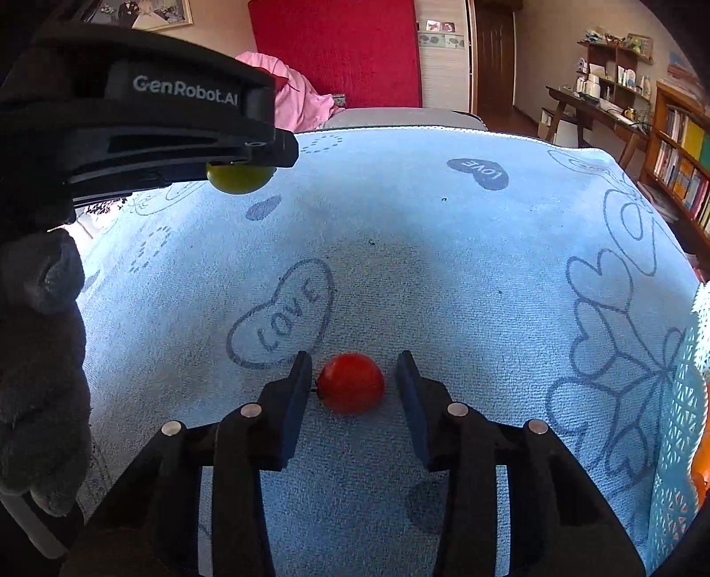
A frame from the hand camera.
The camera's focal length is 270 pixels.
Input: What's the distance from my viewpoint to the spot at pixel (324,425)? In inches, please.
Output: 4.4
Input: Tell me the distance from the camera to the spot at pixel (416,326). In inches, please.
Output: 5.5
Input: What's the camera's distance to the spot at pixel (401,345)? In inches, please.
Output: 5.3
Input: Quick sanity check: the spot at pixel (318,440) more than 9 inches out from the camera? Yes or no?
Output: No.
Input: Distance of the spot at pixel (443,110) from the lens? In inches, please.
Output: 64.9
